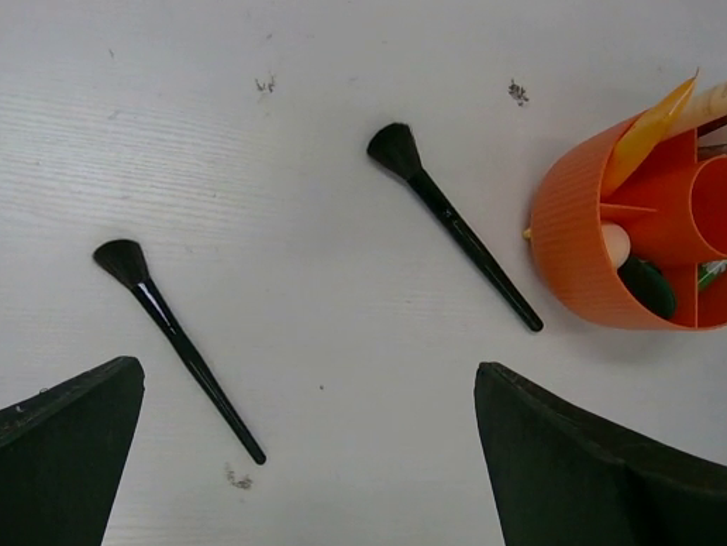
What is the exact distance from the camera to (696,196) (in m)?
0.380

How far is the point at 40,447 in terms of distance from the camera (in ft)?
0.302

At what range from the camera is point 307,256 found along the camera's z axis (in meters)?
0.383

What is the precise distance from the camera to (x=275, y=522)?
357 mm

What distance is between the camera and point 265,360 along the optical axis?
366 mm

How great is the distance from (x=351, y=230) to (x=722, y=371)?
1.116ft

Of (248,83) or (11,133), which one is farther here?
(248,83)

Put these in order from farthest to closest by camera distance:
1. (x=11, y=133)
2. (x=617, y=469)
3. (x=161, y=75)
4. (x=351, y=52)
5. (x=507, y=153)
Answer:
(x=507, y=153) → (x=351, y=52) → (x=161, y=75) → (x=11, y=133) → (x=617, y=469)

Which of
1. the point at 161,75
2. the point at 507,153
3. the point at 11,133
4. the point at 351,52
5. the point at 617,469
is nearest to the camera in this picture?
the point at 617,469

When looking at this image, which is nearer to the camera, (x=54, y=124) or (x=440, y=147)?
(x=54, y=124)

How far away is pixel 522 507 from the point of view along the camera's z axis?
11.3 centimetres

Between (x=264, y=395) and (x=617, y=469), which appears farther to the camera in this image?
(x=264, y=395)

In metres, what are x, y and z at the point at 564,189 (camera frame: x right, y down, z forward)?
(0.133, -0.055, 0.378)

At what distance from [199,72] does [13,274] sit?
17.9cm

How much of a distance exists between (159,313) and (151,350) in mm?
25

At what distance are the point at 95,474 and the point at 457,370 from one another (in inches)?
12.59

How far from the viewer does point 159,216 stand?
14.05 inches

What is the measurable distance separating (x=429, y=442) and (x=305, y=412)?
0.308ft

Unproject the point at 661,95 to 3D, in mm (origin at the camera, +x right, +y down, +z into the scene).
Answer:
(250, -148, 487)

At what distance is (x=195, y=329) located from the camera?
13.99 inches

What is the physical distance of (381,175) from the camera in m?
0.405

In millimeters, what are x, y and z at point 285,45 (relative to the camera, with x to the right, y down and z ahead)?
(-56, -160, 395)

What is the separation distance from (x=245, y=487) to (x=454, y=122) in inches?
11.92
